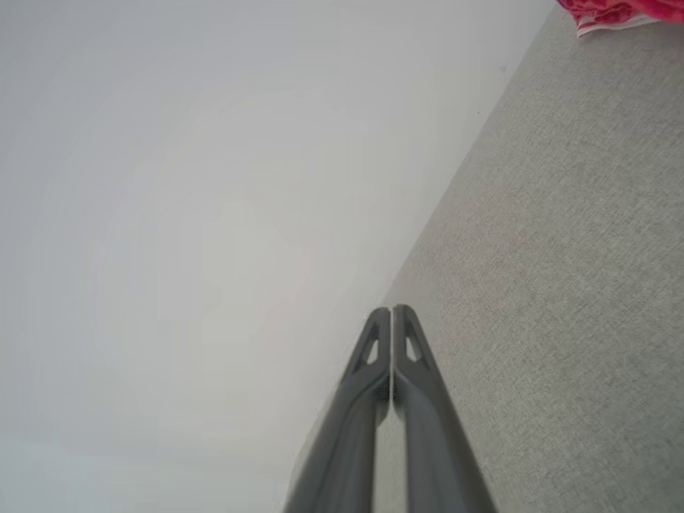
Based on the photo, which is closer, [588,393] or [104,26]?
[588,393]

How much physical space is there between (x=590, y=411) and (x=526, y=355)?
0.148ft

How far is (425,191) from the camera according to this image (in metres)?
0.57

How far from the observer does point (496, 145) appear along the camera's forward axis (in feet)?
0.99

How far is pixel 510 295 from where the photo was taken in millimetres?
212

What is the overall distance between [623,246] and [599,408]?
75mm

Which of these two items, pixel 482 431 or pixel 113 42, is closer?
pixel 482 431

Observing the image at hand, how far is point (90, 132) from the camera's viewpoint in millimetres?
478

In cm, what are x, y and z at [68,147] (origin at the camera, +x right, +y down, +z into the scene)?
(-35.3, -14.2, 48.3)

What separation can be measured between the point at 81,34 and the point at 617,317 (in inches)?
22.97

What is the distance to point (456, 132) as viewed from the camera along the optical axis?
537 millimetres

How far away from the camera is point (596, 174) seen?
17.7cm

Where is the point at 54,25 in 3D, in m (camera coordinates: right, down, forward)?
(-0.328, -0.264, 0.416)

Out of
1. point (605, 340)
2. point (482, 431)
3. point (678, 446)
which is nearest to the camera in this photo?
point (678, 446)

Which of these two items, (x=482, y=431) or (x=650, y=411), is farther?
(x=482, y=431)

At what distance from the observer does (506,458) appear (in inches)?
6.99

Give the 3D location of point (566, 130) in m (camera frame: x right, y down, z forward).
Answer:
(0.148, -0.084, 0.215)

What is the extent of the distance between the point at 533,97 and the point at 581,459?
0.862ft

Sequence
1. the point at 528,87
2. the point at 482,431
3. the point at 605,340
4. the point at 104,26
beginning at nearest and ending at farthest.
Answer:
the point at 605,340
the point at 482,431
the point at 528,87
the point at 104,26

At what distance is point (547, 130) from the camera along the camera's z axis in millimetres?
235

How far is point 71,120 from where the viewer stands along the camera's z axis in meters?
0.47

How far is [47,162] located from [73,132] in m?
0.06

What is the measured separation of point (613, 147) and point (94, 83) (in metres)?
0.55
